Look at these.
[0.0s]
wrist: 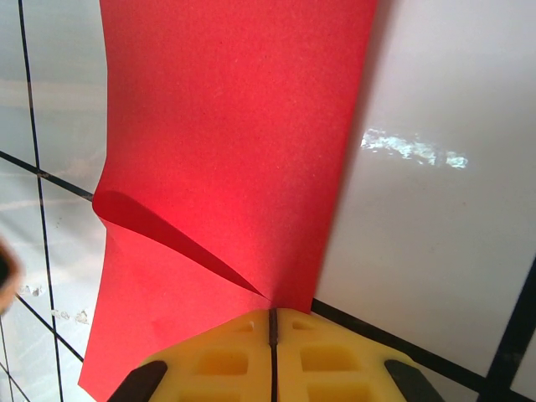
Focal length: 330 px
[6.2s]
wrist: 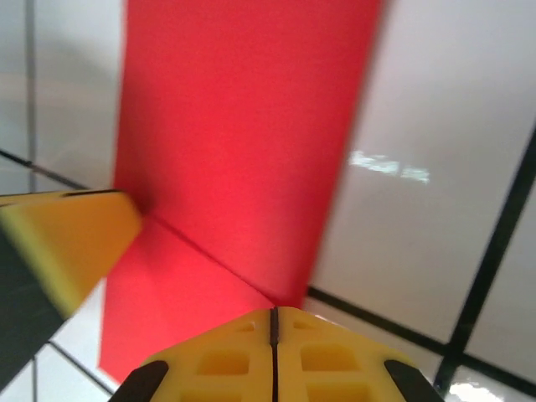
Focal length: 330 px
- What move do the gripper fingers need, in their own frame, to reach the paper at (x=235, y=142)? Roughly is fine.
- Left: 12 mm, up: 43 mm, forward: 36 mm.
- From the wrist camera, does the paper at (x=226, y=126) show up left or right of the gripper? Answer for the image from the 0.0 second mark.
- Left.
